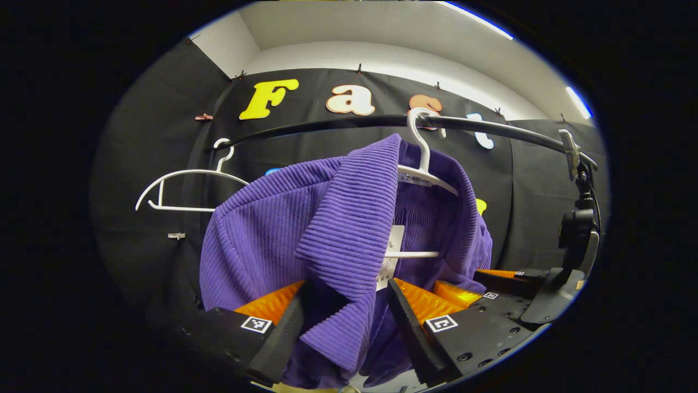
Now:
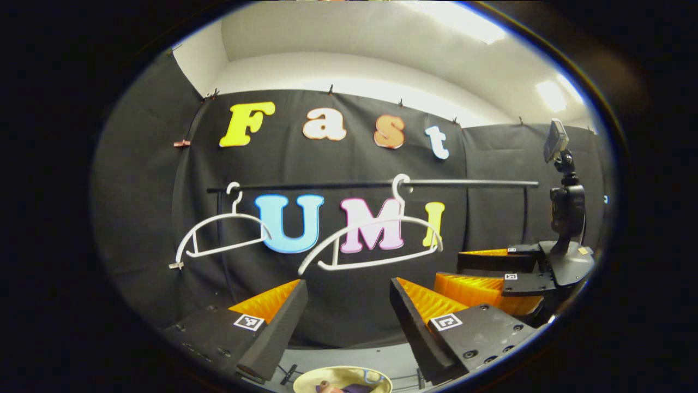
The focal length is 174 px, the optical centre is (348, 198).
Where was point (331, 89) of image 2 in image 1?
[360, 68]
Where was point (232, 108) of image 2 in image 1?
[256, 85]
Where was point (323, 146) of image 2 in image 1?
[347, 120]
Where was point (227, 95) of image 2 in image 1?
[253, 75]
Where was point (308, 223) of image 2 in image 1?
hidden
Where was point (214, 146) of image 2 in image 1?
[234, 120]
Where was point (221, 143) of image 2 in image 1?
[241, 116]
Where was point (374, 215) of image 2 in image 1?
hidden
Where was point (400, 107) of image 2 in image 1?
[437, 90]
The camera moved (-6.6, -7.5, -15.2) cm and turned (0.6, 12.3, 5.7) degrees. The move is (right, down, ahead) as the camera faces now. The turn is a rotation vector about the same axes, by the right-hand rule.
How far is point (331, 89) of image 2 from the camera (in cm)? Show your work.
Match in image 1: (360, 68)
Lens distortion: too large to triangulate
Depth by eye ≈ 92.1 cm
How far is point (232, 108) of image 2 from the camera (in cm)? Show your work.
Match in image 1: (256, 85)
Lens distortion: too large to triangulate
Depth by eye ≈ 74.8 cm
